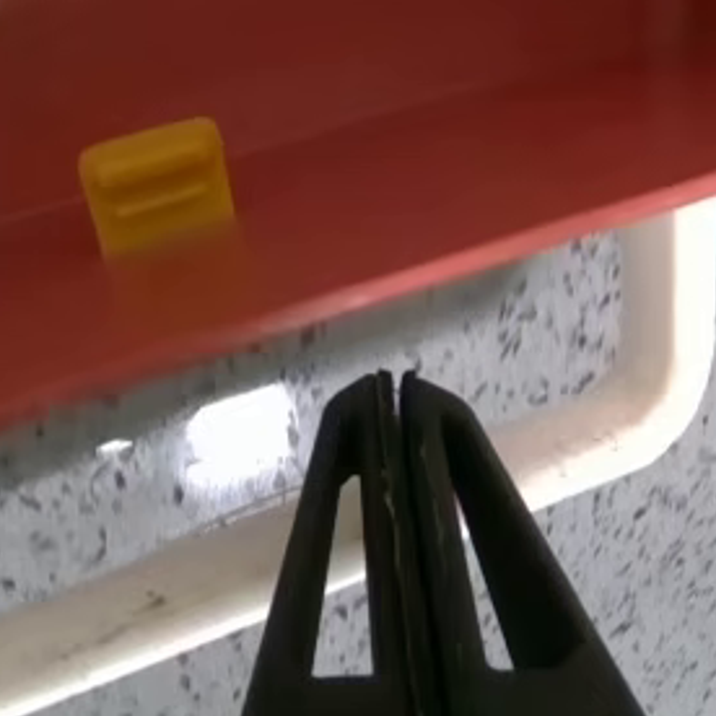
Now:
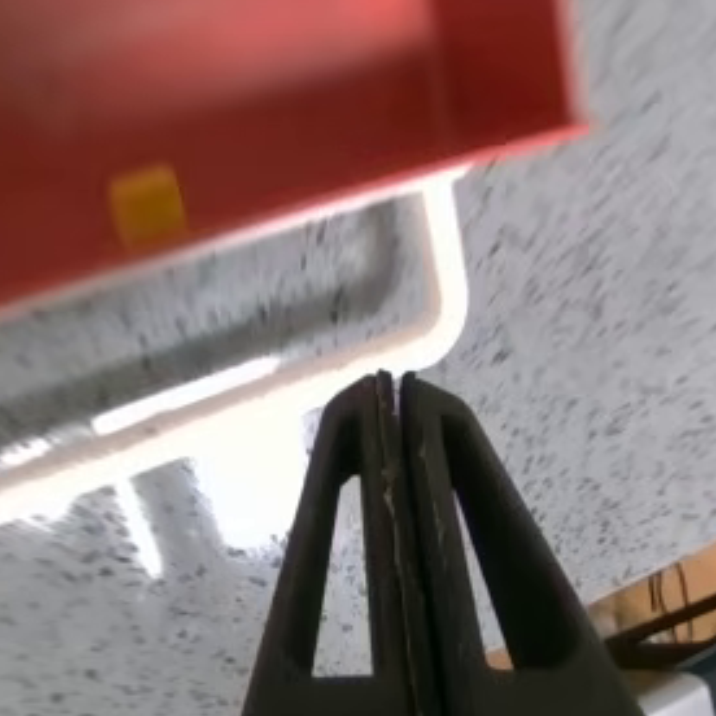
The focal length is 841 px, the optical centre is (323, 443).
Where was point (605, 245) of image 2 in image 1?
out of view
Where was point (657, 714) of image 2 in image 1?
out of view
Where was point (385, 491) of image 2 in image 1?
on the gripper
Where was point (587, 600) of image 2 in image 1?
out of view
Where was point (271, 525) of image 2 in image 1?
out of view
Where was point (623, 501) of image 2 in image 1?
out of view
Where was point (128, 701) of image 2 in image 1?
out of view
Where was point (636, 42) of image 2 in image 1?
out of view
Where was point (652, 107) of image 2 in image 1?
out of view
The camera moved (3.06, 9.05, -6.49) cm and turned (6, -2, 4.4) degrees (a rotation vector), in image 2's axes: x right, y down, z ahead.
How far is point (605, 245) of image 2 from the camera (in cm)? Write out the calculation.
Match in image 1: out of view, so can't triangulate
Estimated depth ≈ 27.0 cm
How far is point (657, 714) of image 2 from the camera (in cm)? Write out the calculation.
Match in image 1: out of view, so can't triangulate
Estimated depth ≈ 38.2 cm
